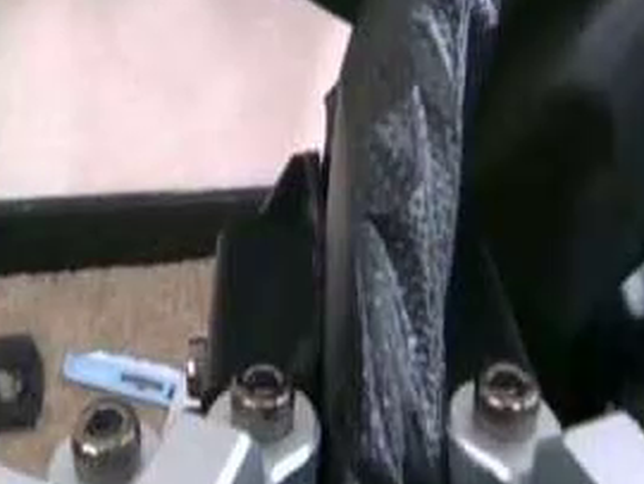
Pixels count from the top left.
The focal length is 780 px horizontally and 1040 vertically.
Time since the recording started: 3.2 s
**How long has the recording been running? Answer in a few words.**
3.2 seconds

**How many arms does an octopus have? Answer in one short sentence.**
An octopus has eight arms.

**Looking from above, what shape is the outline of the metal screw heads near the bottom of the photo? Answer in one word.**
Round

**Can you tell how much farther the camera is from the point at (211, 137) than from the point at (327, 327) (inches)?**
18.8 inches.

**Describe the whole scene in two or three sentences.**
A long, dark item with shiny, streaky patches runs up the middle of the view between parts of a gripper with metal screws. On the left, a light blue object lies on a tan surface, with a dark strip and a pale pinkish area beyond it. Much of the right side is very dark and blurry.

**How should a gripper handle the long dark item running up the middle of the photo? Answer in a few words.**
Grip it gently but securely

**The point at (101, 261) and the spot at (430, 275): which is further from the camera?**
The point at (101, 261).

